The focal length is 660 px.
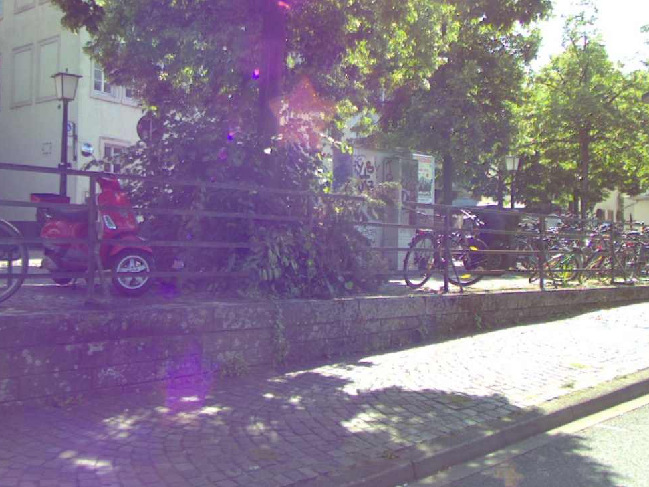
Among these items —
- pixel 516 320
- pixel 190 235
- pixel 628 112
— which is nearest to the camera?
pixel 190 235

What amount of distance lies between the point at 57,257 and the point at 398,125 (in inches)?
587

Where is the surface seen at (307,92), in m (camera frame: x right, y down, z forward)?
(-0.37, -3.08, 14.16)

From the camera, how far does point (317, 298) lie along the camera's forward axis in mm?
6570

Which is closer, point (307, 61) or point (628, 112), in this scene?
point (307, 61)

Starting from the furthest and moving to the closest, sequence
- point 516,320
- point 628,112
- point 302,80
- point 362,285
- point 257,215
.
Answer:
point 628,112 > point 302,80 > point 516,320 > point 362,285 > point 257,215

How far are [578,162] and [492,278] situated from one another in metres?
19.0

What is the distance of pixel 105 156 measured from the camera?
7.31 meters

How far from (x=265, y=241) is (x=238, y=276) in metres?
0.48

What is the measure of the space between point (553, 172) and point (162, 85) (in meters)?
23.0

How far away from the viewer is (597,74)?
87.1 feet

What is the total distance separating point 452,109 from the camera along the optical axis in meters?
19.1

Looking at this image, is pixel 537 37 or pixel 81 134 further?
pixel 81 134

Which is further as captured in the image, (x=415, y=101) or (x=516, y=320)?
(x=415, y=101)

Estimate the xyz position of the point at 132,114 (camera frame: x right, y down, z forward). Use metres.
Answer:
(-6.92, -4.46, 23.03)

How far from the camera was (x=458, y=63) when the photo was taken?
60.7 feet

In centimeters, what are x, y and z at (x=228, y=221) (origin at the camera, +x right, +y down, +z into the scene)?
(-102, -22, 698)

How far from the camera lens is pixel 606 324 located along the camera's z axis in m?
9.38

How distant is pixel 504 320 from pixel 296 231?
3.37 m

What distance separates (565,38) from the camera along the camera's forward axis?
84.4 ft

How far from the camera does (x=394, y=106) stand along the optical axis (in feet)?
67.3

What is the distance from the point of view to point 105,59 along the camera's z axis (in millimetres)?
12813

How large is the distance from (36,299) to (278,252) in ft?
7.85
